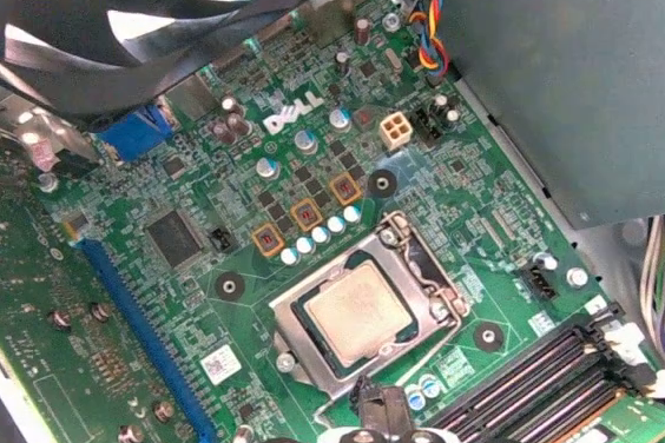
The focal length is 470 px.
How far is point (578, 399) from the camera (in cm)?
17.9
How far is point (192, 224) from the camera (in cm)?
19.4
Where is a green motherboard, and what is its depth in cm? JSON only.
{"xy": [192, 226], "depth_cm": 19.4}
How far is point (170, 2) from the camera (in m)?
0.116
